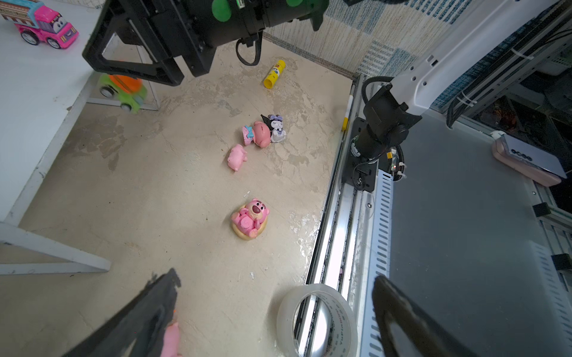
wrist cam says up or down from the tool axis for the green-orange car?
up
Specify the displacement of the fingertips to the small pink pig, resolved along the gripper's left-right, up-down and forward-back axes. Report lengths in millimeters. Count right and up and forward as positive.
(-122, -191, 71)
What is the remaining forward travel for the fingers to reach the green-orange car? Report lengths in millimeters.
186
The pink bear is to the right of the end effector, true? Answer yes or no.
No
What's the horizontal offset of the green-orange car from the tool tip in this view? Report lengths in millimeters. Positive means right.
-170
